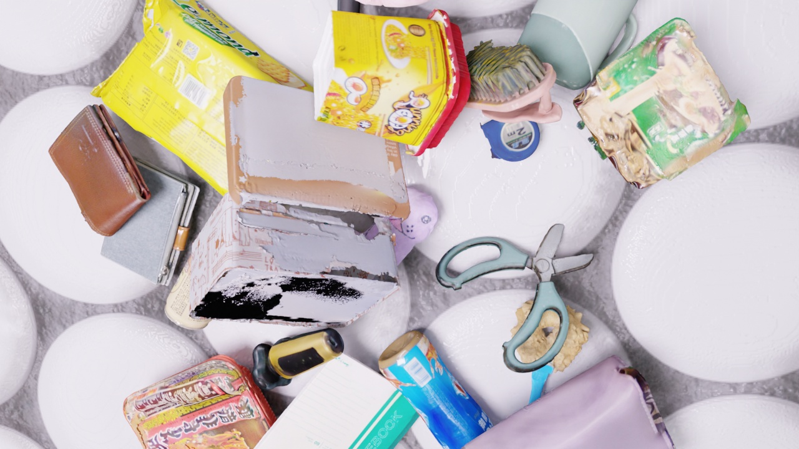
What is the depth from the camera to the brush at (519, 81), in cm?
53.8
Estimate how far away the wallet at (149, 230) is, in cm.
67.8
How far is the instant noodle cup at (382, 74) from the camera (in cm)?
54.2
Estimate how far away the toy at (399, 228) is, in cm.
64.0
